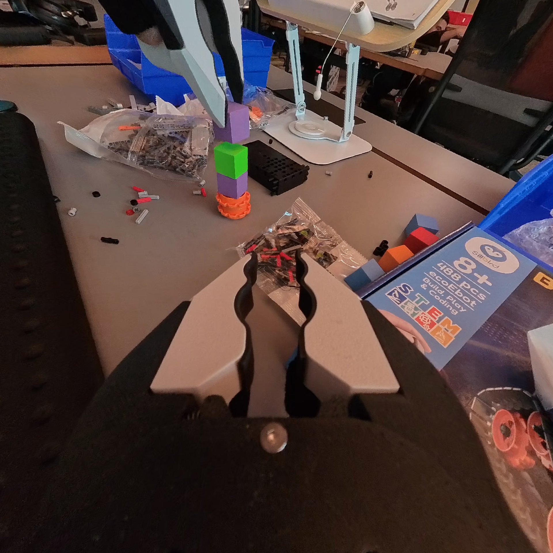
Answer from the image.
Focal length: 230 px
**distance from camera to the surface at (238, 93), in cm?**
20.9

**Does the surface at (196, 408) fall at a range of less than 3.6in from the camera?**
yes

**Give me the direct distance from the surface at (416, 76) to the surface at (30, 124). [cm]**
207.0

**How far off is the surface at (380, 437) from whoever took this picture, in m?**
0.049

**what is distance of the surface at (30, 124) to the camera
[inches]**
13.8

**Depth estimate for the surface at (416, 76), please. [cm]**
153.8

